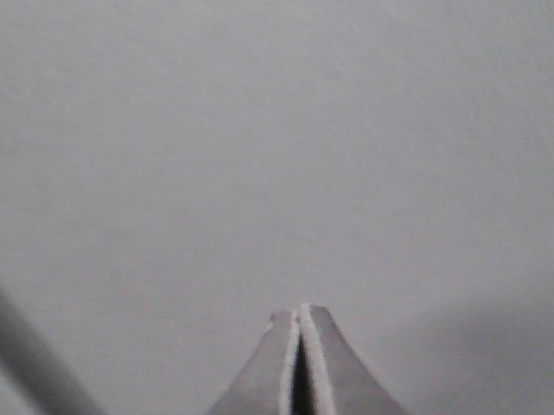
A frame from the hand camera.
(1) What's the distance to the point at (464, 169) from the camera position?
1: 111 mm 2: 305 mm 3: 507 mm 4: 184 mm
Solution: 4
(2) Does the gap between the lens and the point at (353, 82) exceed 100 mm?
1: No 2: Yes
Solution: 2
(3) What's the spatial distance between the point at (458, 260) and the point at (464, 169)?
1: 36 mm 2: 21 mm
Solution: 1
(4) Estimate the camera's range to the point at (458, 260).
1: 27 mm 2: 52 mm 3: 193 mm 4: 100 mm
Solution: 3
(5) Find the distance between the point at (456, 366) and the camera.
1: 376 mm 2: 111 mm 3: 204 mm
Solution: 3
